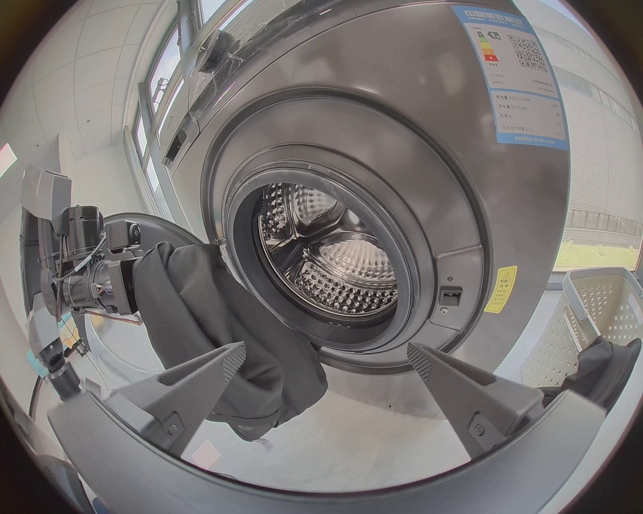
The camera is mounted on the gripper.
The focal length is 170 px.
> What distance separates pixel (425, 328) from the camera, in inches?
approximately 7.1 inches
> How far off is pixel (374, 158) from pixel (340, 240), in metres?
approximately 0.413 metres
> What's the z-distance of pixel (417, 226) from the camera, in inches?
approximately 5.4 inches
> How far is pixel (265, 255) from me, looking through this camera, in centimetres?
approximately 38.3 centimetres
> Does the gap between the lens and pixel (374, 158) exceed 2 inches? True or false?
true
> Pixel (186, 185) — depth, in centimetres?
approximately 27.1 centimetres
